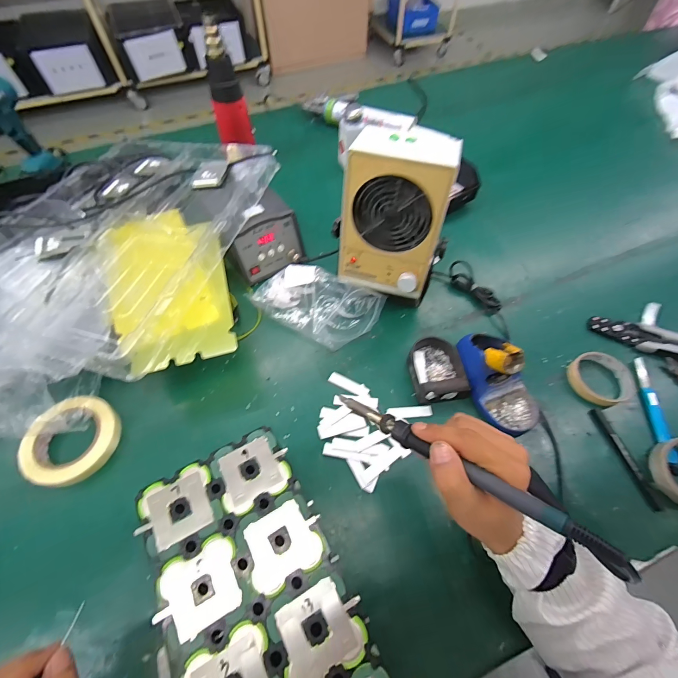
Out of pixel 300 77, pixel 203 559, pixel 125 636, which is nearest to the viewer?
pixel 203 559

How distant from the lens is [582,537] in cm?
21.7

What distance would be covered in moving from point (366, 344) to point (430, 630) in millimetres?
370

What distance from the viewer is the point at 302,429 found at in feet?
1.61

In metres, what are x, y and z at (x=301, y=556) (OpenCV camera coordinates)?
(-0.033, 0.188, 0.294)

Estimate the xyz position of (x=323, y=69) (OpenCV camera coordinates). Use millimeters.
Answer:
(-107, -1861, 2345)

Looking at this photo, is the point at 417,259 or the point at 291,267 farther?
the point at 291,267

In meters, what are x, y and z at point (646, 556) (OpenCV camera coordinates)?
(0.369, 0.261, 0.407)

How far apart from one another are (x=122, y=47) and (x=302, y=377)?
8.114ft

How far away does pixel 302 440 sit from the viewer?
0.48 meters

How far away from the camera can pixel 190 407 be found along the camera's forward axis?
516 millimetres

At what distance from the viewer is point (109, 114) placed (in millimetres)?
2113

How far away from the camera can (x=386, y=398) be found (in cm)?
51.5

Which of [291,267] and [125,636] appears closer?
[125,636]

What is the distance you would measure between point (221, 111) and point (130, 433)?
64.3 cm

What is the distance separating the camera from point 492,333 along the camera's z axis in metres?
0.57

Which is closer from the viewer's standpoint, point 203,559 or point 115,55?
point 203,559

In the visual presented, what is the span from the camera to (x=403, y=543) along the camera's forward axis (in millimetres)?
421

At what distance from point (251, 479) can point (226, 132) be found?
71.8cm

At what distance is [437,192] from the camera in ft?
1.41

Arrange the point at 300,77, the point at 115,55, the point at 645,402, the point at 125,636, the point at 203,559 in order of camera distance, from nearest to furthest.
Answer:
the point at 203,559 → the point at 125,636 → the point at 645,402 → the point at 115,55 → the point at 300,77

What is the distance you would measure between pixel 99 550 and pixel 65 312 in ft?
1.05

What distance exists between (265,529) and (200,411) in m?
0.25
